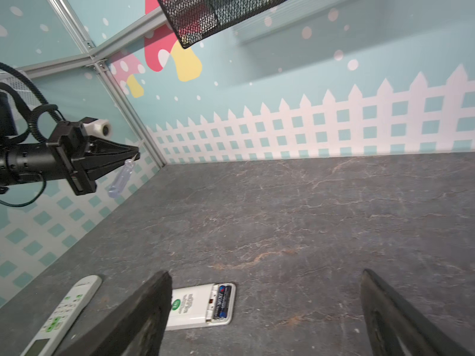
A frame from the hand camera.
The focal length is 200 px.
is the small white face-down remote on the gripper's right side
No.
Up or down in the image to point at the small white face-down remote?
Down.
